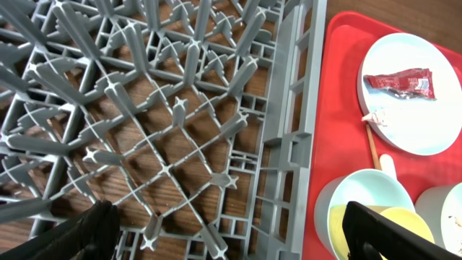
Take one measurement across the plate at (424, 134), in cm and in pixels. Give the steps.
Real span ~ 17.9 cm
Opposite edges: (409, 34), (409, 152)
Span in pixels = 152 - 34 = 118 px
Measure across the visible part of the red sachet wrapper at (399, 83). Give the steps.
Real span ~ 3.8 cm
Opposite edges: (399, 71), (399, 97)
Span in pixels = 97 - 71 = 26 px
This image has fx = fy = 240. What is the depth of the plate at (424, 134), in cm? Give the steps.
Distance = focal length * real span / span in pixels = 240 * 17.9 / 118 = 36.4 cm
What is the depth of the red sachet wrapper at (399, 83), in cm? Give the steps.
Distance = focal length * real span / span in pixels = 240 * 3.8 / 26 = 35.1 cm
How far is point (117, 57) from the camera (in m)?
0.26
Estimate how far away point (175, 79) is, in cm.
26.4
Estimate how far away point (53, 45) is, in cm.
23.8
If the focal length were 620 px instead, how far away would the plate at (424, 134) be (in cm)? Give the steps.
Distance = focal length * real span / span in pixels = 620 * 17.9 / 118 = 94.1 cm
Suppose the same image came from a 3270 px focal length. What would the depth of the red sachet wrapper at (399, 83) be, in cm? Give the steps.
Distance = focal length * real span / span in pixels = 3270 * 3.8 / 26 = 477.9 cm
